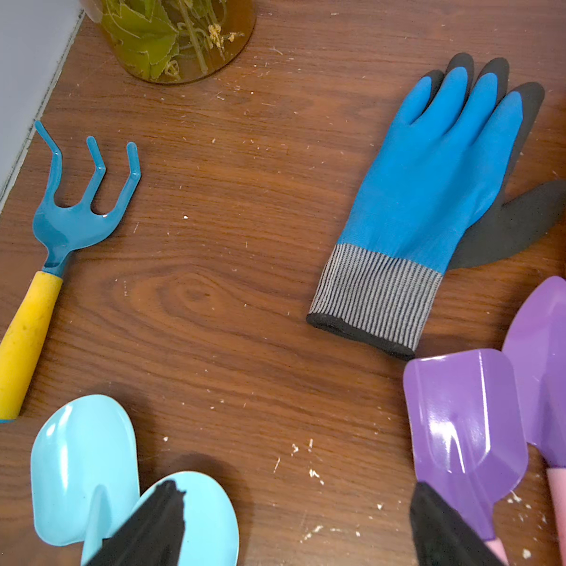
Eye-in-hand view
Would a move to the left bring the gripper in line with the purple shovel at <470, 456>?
No
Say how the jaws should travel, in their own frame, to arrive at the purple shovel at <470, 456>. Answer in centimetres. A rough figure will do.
Right by 11 cm; down by 8 cm; forward by 7 cm
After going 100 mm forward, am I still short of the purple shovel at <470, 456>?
No
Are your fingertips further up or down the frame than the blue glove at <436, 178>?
Down
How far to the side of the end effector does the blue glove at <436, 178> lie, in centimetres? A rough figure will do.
Right by 11 cm
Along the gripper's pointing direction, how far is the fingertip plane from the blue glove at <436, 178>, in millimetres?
Roughly 190 mm
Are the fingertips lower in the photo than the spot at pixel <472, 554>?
No
